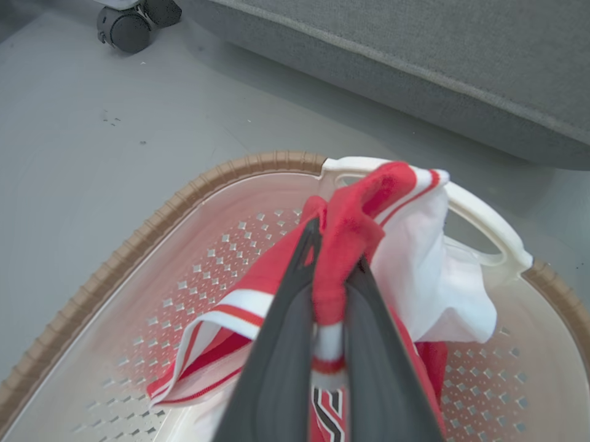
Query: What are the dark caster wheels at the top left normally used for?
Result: Rolling furniture around
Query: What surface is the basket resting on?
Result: A smooth grey floor
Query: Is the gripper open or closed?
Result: Closed, pinching fabric
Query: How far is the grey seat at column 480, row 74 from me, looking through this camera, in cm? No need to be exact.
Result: approx. 21 centimetres
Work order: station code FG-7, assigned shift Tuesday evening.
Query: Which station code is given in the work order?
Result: FG-7
